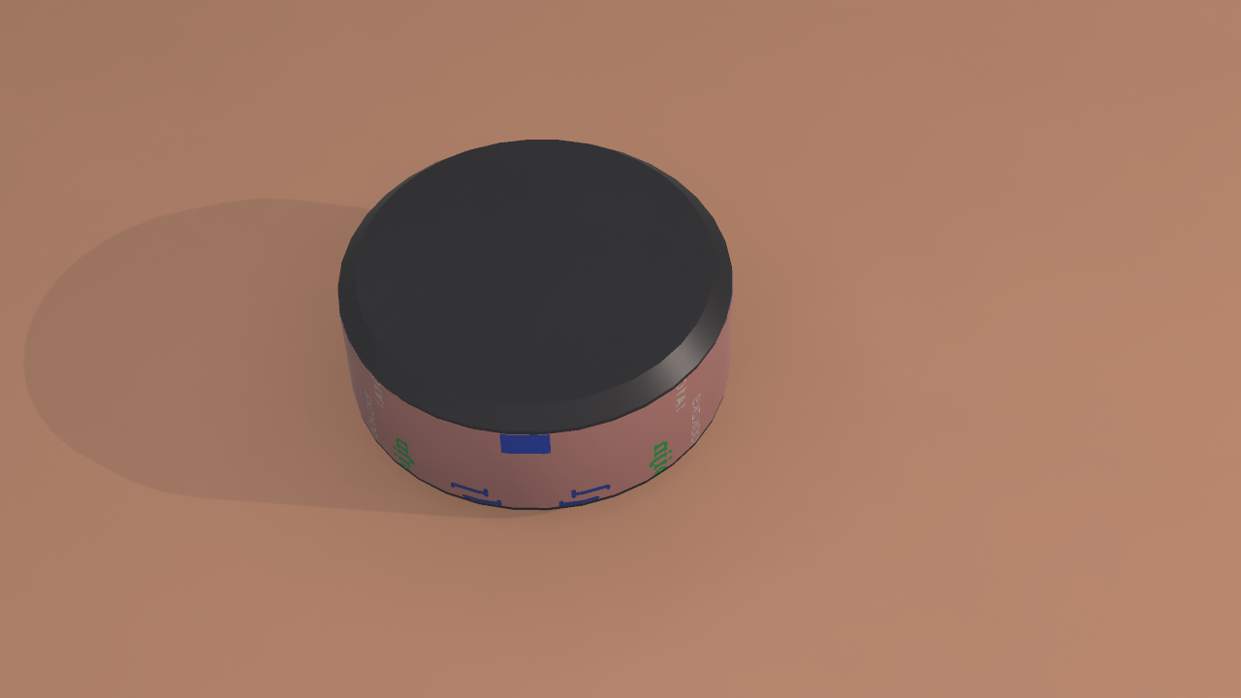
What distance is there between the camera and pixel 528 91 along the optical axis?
1.721 feet

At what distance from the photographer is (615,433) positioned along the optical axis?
419mm

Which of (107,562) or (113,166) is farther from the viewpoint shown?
(113,166)

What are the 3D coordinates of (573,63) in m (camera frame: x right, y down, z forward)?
(-0.012, -0.074, 0.531)

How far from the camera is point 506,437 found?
0.415 metres

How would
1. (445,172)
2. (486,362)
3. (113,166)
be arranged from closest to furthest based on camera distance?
(486,362), (445,172), (113,166)

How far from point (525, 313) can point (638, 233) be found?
3.3cm

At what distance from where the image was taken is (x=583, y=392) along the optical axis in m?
0.415

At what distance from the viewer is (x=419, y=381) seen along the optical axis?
418mm

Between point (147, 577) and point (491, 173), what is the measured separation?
115mm

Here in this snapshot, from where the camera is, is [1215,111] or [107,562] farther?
[1215,111]

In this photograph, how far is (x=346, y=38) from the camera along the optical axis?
21.22 inches

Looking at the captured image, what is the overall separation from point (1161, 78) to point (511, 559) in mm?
219

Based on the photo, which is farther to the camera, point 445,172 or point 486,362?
point 445,172

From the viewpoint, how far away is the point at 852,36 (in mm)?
537

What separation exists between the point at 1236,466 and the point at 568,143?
0.535 ft

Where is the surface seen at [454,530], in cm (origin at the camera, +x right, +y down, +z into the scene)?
(-3.5, 3.9, 43.6)

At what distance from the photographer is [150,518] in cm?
43.9

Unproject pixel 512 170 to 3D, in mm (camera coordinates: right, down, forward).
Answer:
(-24, -40, 456)

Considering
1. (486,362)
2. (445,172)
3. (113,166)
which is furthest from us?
(113,166)

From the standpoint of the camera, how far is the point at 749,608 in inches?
16.62

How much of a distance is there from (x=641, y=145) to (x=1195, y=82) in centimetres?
14.4
